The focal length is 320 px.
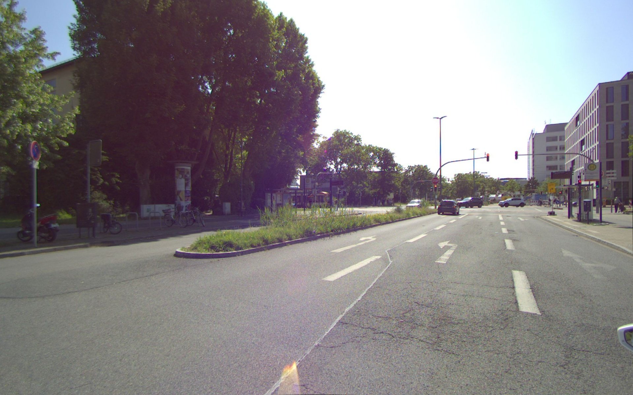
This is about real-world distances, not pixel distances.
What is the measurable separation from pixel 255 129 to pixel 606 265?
101ft

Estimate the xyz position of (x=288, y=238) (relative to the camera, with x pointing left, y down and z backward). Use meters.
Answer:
(0.95, 1.17, -10.22)

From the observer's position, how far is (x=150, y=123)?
21.6 meters

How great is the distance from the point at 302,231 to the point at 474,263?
18.6ft

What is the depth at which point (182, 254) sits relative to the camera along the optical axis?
783cm

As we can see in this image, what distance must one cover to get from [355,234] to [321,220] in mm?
1631

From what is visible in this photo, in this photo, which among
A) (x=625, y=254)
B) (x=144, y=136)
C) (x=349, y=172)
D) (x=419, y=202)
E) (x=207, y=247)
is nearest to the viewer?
(x=207, y=247)

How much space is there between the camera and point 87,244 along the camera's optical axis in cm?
1094

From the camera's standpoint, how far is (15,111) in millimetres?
10536

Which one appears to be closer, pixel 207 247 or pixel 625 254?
pixel 207 247

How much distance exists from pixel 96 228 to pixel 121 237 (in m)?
4.17

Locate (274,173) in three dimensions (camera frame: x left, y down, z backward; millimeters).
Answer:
(5597, -3196, -41141)

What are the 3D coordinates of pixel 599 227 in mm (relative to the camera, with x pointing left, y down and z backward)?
(-13176, 1259, -15229)

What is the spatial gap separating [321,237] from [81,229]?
37.2 feet

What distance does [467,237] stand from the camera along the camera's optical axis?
40.1ft

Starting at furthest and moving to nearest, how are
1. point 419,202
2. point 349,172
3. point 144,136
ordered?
point 349,172, point 419,202, point 144,136

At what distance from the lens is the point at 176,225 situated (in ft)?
56.7

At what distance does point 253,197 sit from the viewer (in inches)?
1613

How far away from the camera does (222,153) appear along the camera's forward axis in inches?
1752

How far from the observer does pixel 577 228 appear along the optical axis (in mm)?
15084

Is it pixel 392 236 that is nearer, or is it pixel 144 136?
pixel 392 236

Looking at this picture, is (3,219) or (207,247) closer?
(207,247)

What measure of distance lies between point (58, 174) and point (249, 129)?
18.5 metres
